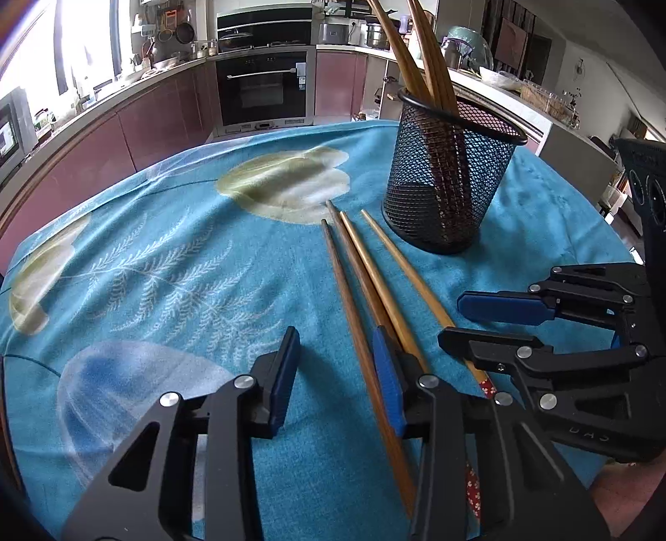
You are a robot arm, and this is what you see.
- the table near 166,258 depth (from camera): 153 millimetres
- the spot at pixel 373,159 depth from viewpoint: 252 millimetres
- the oven near 264,87 depth value: 1723 millimetres
- depth at the spot at pixel 207,408: 68 millimetres
